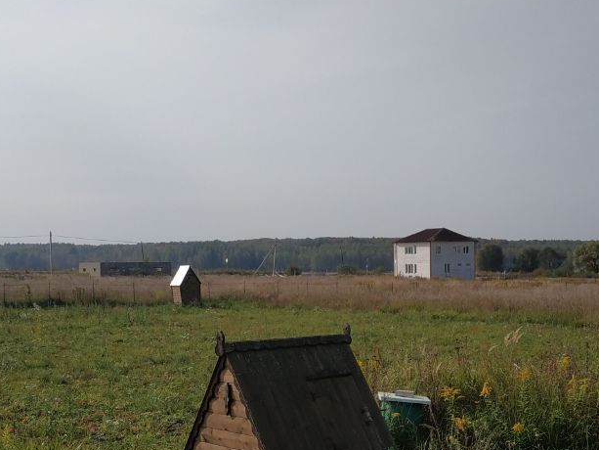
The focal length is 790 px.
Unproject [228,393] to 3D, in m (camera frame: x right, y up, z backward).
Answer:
(-0.50, -1.20, -5.69)

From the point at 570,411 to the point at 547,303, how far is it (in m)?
18.7

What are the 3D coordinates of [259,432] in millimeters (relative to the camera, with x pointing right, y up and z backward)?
(-263, -1399, -5352)

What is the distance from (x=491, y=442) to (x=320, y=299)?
80.7 feet

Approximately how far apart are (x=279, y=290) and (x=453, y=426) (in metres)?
29.6

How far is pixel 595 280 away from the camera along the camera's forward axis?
5737 centimetres

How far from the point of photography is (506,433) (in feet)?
25.8

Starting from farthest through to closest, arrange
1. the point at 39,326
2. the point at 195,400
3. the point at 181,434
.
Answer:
the point at 39,326 → the point at 195,400 → the point at 181,434

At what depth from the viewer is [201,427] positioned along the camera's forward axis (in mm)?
6027

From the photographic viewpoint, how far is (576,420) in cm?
813

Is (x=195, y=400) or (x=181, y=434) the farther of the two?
(x=195, y=400)

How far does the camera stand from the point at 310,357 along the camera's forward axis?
243 inches

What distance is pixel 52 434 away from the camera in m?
9.85

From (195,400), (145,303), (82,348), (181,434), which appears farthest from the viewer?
(145,303)

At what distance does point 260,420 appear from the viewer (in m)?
5.43

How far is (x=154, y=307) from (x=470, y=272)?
44.7 metres

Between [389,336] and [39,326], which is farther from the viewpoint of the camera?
[39,326]

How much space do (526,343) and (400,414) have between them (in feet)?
36.5

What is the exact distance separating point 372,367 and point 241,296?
25.7 m

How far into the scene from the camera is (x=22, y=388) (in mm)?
13290

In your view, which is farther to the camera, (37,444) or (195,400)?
(195,400)

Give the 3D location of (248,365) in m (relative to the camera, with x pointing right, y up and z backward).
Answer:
(-0.35, -1.00, -5.68)

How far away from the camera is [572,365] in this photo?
372 inches
